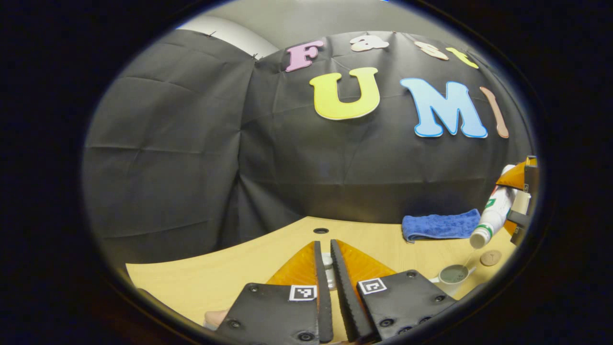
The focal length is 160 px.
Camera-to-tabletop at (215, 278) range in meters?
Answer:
0.22 m
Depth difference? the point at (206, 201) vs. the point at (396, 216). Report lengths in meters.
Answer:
0.09 m
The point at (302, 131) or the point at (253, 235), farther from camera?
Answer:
the point at (253, 235)
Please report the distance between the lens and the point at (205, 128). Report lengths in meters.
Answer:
0.63 m
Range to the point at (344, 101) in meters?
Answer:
0.61 m
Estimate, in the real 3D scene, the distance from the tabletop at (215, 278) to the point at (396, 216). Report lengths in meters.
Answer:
0.68 m
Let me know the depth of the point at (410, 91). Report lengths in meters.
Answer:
0.45 m
